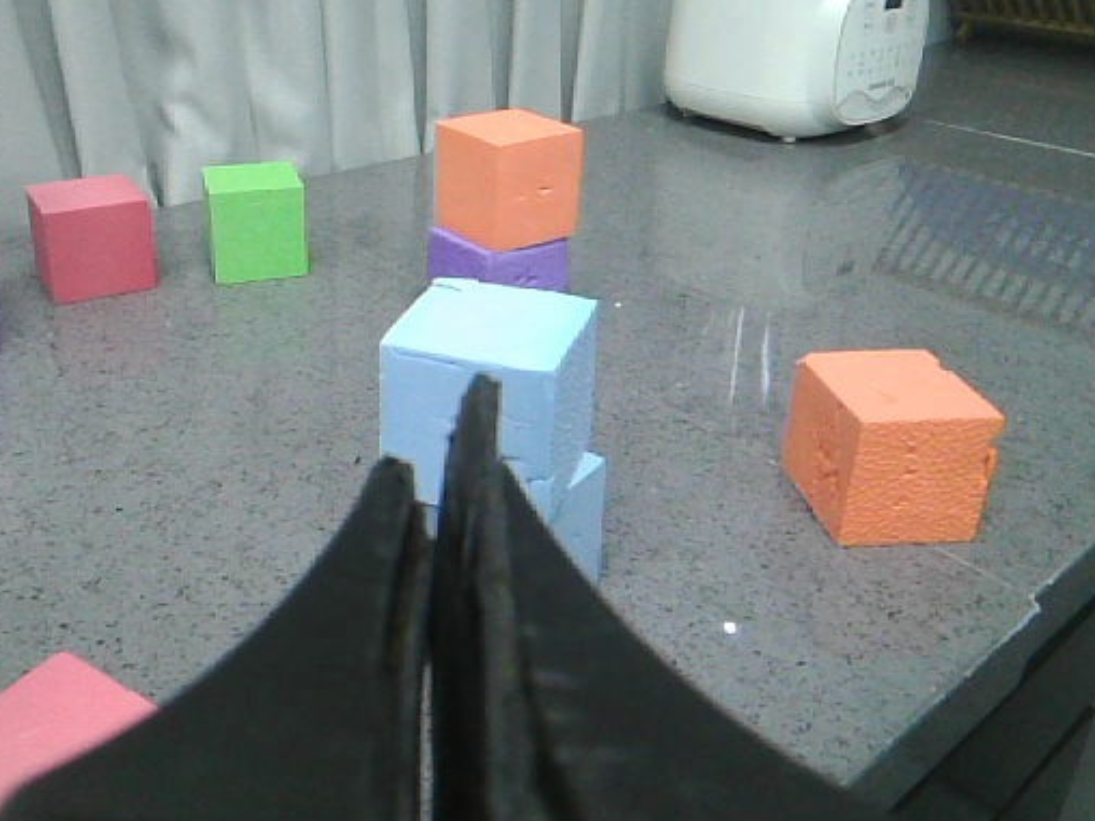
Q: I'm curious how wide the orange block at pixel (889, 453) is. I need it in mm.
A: 86 millimetres
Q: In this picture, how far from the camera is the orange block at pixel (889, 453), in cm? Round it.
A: 43 centimetres
